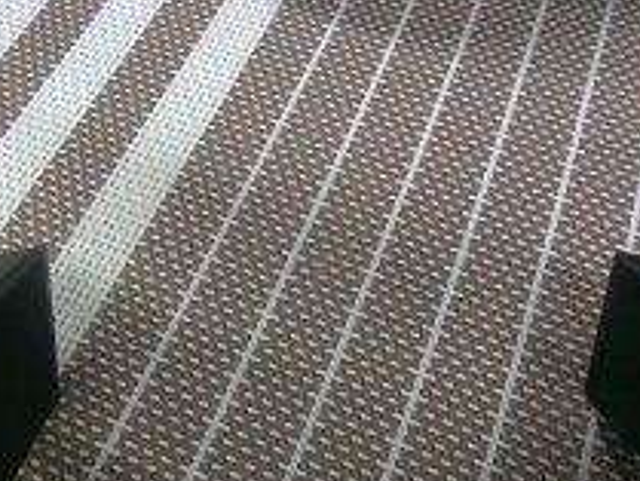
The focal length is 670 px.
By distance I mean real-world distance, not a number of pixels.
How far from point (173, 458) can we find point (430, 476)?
0.037 m

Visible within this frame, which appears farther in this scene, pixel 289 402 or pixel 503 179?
pixel 503 179

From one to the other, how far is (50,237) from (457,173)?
0.072 m

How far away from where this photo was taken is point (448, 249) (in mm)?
113

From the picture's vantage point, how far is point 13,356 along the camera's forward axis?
75 mm

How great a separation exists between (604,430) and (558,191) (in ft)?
0.137

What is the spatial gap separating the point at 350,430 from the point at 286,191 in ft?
0.139

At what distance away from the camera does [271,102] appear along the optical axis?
126 mm

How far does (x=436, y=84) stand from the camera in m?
0.131

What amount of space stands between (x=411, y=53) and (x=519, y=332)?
60 millimetres

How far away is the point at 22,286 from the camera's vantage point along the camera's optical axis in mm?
78

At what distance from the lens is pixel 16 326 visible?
0.076 m

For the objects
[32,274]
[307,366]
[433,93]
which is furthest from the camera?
[433,93]

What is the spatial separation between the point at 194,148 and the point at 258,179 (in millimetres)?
13

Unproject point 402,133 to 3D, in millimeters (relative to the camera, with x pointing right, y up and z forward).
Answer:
(15, 20, 125)

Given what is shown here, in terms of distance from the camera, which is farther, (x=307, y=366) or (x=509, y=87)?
(x=509, y=87)

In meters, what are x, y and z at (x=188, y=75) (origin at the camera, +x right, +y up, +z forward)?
(-0.026, 0.032, 0.128)

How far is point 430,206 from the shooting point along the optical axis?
11.7 centimetres

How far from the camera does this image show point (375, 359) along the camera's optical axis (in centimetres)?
10.3

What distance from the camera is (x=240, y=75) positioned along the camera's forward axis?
12.9 cm

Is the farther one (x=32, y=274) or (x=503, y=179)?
(x=503, y=179)

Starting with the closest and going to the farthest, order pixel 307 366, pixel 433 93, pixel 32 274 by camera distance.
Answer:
pixel 32 274 < pixel 307 366 < pixel 433 93

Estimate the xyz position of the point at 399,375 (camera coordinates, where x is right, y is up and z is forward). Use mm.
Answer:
(12, -21, 102)
